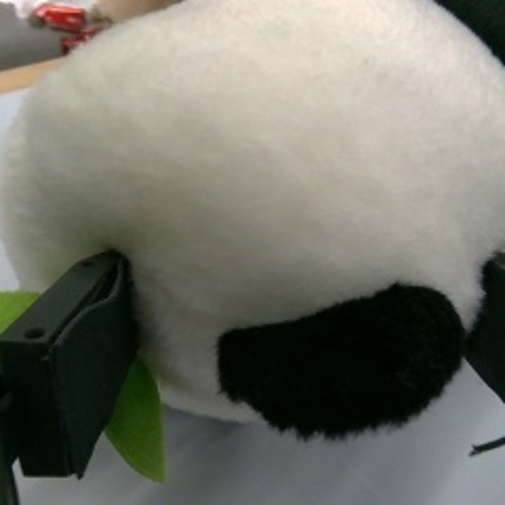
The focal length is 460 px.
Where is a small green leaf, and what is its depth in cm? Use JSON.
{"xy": [135, 436], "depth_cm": 9.7}
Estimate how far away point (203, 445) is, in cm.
14.3
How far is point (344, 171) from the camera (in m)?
0.091
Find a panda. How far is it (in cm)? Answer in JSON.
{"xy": [308, 150], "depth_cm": 9.0}
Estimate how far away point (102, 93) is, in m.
0.095
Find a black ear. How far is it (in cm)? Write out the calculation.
Location: (344, 371)
Edge pixels: (328, 308), (362, 430)
Size in pixels = √((362 − 328)² + (430 − 308)²) = 127 px
Physical size ≈ 2.1 cm
Depth = focal length × physical size / size in pixels = 460 × 2.1 / 127 = 7.6 cm
